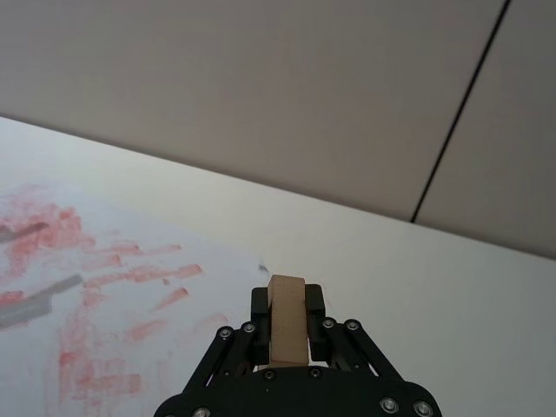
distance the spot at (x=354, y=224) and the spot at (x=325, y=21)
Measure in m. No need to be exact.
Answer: 0.20
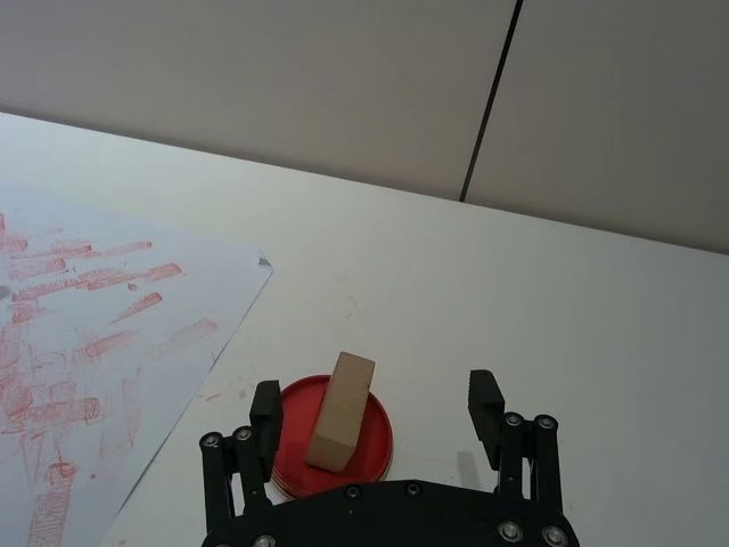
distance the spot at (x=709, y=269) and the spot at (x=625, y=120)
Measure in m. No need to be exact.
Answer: 0.14
